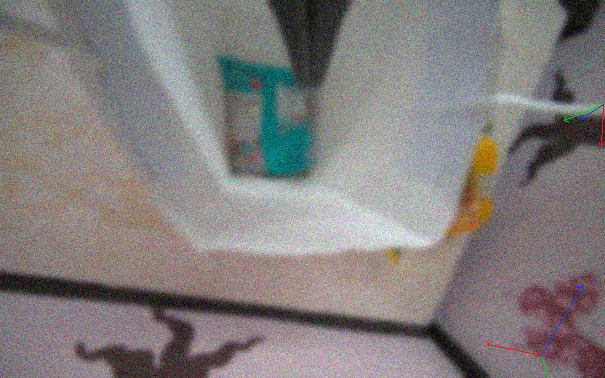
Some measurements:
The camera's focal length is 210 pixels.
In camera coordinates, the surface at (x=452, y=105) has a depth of 0.11 m.
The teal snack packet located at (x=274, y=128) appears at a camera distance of 0.29 m.
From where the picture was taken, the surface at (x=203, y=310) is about 0.38 m away.
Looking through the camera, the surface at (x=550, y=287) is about 0.41 m away.
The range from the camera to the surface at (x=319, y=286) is 0.42 m.
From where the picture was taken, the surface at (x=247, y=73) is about 0.28 m away.
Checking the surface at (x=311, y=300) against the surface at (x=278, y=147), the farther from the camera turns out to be the surface at (x=311, y=300).
